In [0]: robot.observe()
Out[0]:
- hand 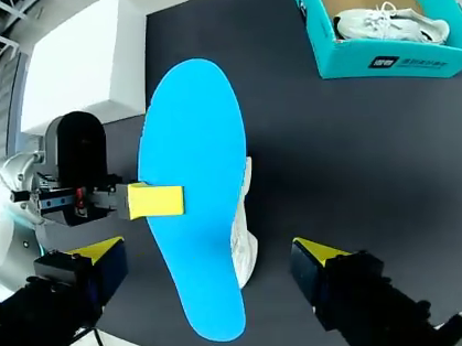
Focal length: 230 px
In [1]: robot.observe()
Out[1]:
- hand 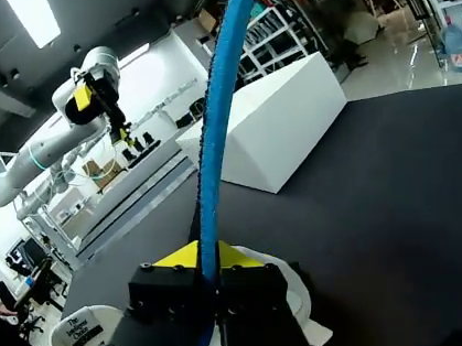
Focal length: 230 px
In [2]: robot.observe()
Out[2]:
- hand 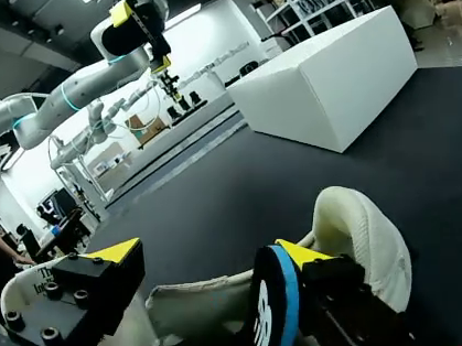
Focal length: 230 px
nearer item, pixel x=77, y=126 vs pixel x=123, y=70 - Pixel x=123, y=70.
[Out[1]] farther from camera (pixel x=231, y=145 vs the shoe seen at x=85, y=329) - Pixel x=231, y=145.
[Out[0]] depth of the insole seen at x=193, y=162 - 16.7 centimeters.
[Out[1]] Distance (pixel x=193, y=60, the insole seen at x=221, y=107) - 523.5 centimeters.
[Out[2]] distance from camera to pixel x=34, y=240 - 258.9 centimeters.
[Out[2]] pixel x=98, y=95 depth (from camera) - 52.3 centimeters.
